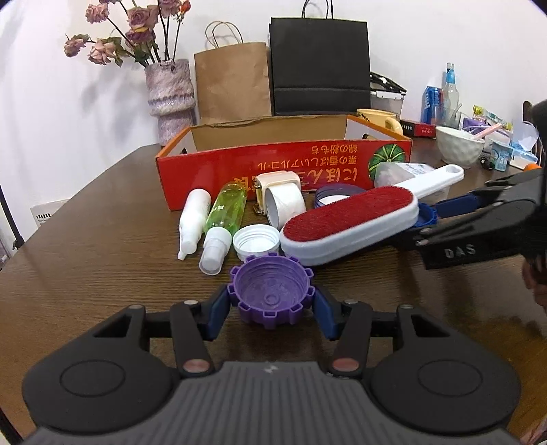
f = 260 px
[request] what depth is the red cardboard box near 285,165 at
Roughly is fine. Say it as you would aloud.
[reply] Twenty-eight centimetres.
[request] What's the distance from my viewpoint to the brown paper bag near 232,79? Roughly is fine. Say it as you would aloud.
[reply] Fifty-eight centimetres.
[request] Could you estimate how far the spot at pixel 161,256 is from the camera? Roughly is fine. Say it as you would aloud.
[reply] Twenty-three centimetres.
[request] What depth does the camera see the green spray bottle near 224,219 at? Roughly is fine. Say it as you would aloud.
[reply] Twenty-two centimetres.
[request] How much distance lies between the white cap near 256,241 and the white bottle near 193,217, point to point? Roughly is fine. Say it as you would aloud.
[reply] Seven centimetres.
[request] How far back is the tape roll near 285,205 relative to the purple toothed lid near 272,294, as seen by the camera? Roughly is fine. Say it as you would aloud.
[reply] Seven centimetres.
